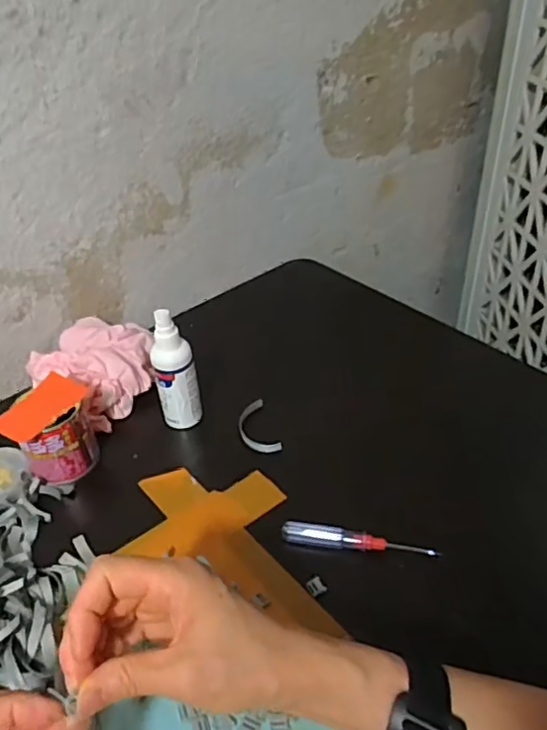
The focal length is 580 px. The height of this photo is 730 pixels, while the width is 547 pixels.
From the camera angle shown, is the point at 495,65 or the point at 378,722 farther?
the point at 495,65

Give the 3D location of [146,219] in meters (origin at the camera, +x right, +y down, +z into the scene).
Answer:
(-0.146, -0.166, 0.661)

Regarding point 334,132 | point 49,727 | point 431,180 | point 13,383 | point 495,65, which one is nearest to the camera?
point 49,727

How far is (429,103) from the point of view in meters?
0.888

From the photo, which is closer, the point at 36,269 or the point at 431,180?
the point at 36,269

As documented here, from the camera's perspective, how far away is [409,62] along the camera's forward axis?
0.830 meters

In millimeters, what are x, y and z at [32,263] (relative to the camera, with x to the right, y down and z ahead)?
(-252, -106, 599)

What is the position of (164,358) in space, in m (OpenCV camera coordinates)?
(-0.101, -0.006, 0.535)

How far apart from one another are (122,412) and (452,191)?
2.416 feet

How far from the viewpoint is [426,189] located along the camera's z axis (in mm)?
999

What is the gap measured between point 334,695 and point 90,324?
0.480 metres

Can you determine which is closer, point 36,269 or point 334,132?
point 36,269

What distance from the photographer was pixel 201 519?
49.8cm

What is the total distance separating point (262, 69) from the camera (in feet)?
2.215

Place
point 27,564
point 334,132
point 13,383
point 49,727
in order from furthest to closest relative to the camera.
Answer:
1. point 334,132
2. point 13,383
3. point 27,564
4. point 49,727

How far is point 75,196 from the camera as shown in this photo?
596 mm

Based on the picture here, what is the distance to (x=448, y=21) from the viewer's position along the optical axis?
0.828 m

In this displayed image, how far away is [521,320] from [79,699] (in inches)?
31.05

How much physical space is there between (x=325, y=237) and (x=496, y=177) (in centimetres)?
26.7

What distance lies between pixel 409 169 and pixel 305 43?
12.14 inches

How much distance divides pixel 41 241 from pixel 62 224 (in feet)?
0.094

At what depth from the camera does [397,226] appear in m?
0.989

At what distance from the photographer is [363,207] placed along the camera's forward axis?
899 millimetres
